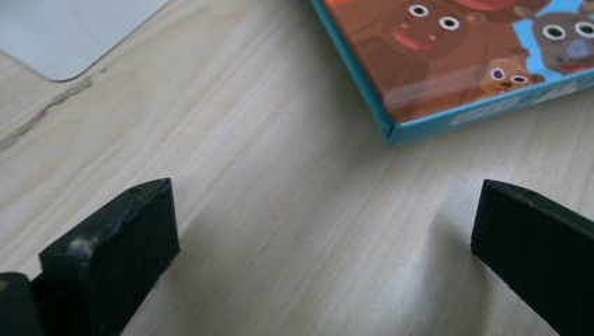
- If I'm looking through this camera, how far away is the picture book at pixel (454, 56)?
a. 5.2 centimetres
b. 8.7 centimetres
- b
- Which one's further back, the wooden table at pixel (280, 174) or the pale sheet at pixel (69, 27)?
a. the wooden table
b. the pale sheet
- b
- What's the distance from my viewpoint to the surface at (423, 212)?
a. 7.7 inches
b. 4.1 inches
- b
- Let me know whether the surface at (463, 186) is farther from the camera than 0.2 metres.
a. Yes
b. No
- b
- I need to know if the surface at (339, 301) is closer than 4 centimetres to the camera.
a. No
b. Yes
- a
